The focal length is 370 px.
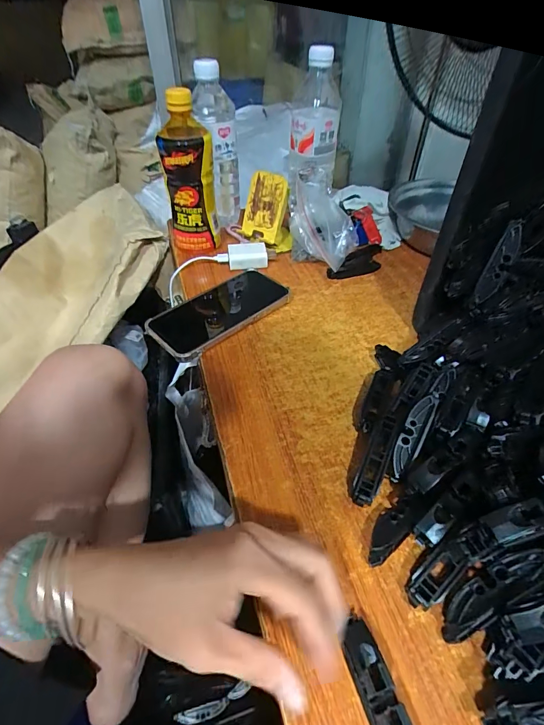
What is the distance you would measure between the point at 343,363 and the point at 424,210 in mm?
366

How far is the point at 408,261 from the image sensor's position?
1.772 feet

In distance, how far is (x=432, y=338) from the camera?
356 mm

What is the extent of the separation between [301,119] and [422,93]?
0.939 metres

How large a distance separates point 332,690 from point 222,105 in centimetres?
61.0

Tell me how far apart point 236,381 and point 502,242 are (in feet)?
0.900

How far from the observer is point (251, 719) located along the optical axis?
1.945 feet

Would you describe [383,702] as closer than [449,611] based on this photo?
Yes

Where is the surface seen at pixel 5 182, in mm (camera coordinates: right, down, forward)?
(-785, -530, 1101)

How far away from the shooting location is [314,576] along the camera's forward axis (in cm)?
20.1

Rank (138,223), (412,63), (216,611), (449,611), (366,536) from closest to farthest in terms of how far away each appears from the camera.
(216,611) → (449,611) → (366,536) → (138,223) → (412,63)

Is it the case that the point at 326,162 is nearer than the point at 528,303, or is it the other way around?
the point at 528,303

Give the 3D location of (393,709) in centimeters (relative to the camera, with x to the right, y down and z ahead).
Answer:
(6.4, 18.1, 19.5)

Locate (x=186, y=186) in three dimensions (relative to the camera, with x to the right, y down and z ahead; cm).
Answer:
(-10.9, -22.6, 47.9)

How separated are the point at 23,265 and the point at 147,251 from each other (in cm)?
24.3

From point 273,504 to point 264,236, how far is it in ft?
1.286

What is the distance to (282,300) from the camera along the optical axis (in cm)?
45.5

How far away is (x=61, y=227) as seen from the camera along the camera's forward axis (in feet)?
2.399

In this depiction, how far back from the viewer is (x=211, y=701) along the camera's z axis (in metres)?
0.582

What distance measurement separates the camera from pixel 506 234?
1.064 ft

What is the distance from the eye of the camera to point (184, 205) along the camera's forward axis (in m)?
0.505

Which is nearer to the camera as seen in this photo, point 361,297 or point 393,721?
point 393,721

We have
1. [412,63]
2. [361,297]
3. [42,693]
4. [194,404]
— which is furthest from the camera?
[412,63]
